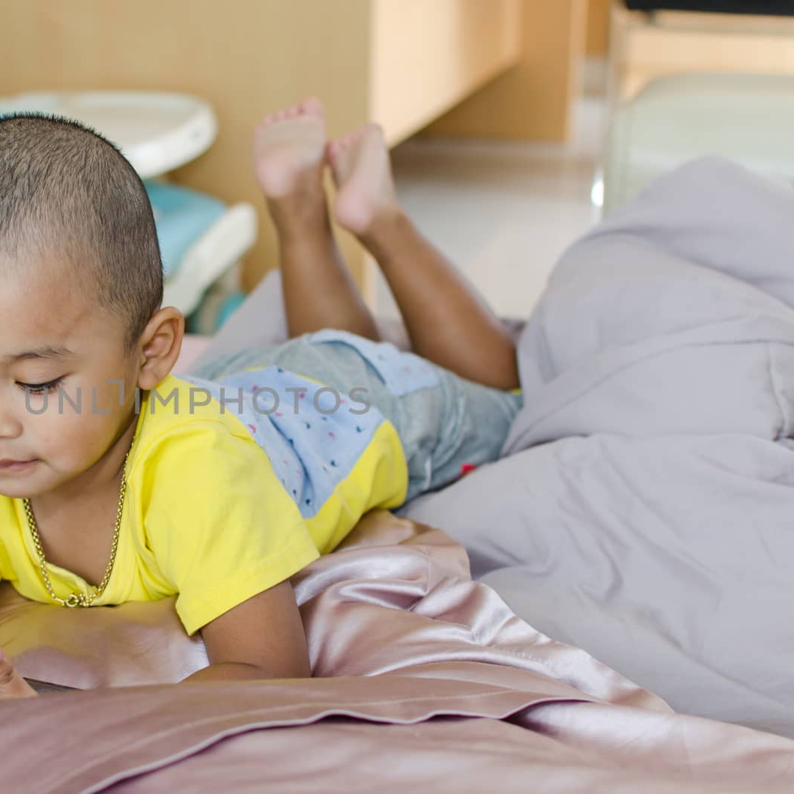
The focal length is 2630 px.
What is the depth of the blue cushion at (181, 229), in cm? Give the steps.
Edge pixels: (169, 183), (169, 277)
True size ≈ 10.2 cm
Size in pixels = 277 − 183 = 94 px
Distance = focal length × true size / size in pixels = 2630 × 10.2 / 94 = 285.4 cm
